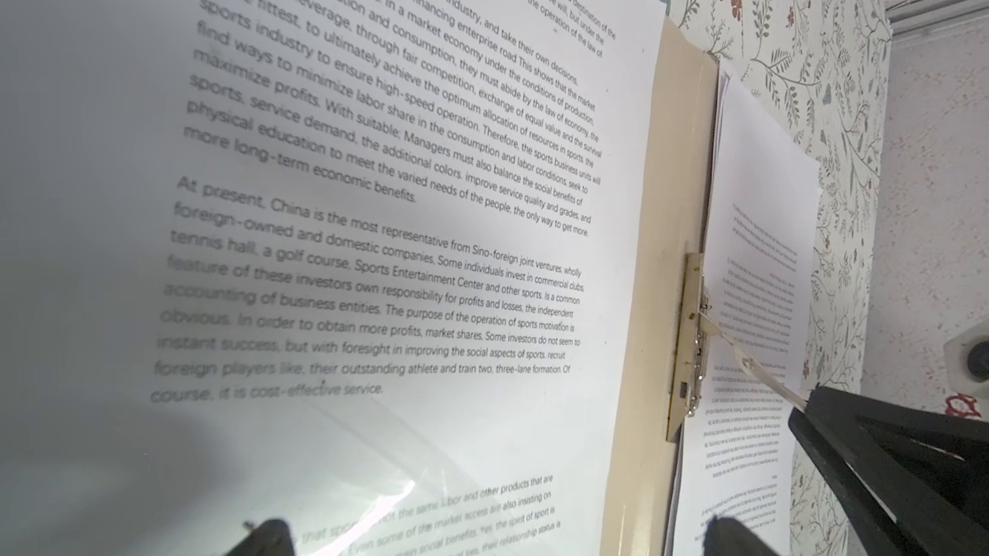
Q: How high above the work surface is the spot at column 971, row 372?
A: 11.3 centimetres
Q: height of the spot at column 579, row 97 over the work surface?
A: 0.0 centimetres
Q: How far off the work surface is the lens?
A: 12.1 centimetres
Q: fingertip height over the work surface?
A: 5.3 centimetres
